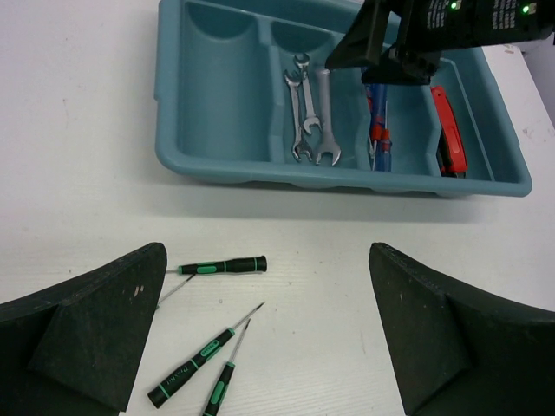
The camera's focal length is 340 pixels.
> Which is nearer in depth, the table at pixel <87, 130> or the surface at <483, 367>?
the surface at <483, 367>
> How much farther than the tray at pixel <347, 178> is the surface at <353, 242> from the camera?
8.4 cm
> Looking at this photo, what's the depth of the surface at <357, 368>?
39.6 cm
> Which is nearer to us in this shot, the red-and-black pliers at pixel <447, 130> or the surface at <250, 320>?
the surface at <250, 320>
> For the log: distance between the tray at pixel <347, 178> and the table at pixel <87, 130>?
30.4 cm
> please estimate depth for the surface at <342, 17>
50.0 cm
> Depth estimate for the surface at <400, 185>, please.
39.8 cm
